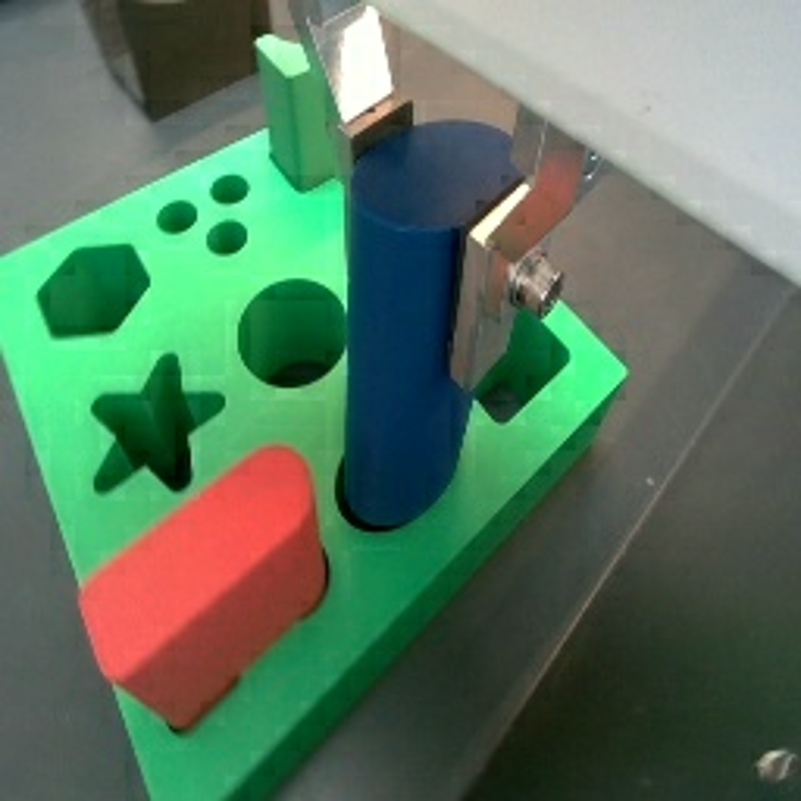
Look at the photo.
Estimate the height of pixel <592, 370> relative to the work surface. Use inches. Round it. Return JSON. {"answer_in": 2}
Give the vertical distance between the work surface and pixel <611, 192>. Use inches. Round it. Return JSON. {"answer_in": 0}
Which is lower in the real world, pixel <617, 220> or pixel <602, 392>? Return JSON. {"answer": "pixel <617, 220>"}
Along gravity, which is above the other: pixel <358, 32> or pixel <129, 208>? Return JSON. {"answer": "pixel <358, 32>"}
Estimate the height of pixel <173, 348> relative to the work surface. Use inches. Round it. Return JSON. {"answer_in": 2}
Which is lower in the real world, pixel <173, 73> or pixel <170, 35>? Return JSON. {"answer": "pixel <173, 73>"}
